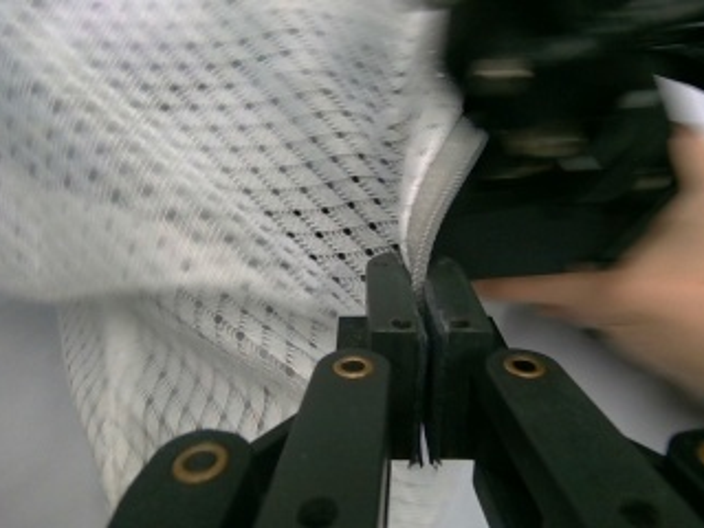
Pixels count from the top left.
* **point (251, 34) z distance from camera:** 14 cm
* **point (555, 498) depth value:** 5 cm
* **lens-to-point (416, 405) distance:** 8 cm
* **viewer distance to point (381, 262):** 10 cm
* **camera depth of point (641, 375):** 19 cm
* **deeper object, point (34, 489) vs point (511, 322):** Point (511, 322)
